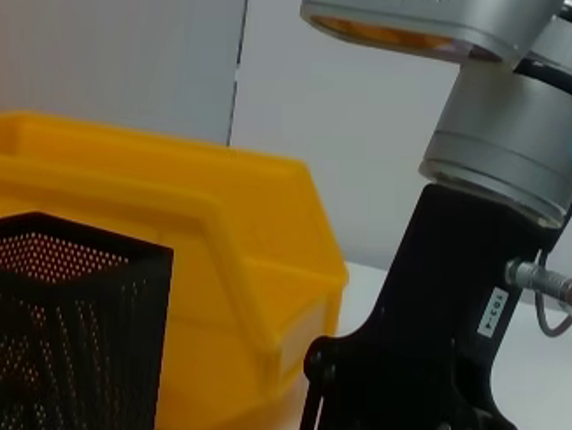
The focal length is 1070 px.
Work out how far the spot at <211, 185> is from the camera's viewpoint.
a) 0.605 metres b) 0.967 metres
a) 0.605 metres
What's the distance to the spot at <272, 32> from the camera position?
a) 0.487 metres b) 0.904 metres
b) 0.904 metres
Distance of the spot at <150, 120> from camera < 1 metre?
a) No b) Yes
b) Yes
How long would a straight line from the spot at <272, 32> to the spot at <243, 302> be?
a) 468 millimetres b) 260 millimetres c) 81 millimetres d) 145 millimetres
a) 468 millimetres
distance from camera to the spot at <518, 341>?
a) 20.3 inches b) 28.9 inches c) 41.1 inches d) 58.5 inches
b) 28.9 inches
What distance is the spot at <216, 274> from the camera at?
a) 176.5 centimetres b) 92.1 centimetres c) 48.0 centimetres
c) 48.0 centimetres
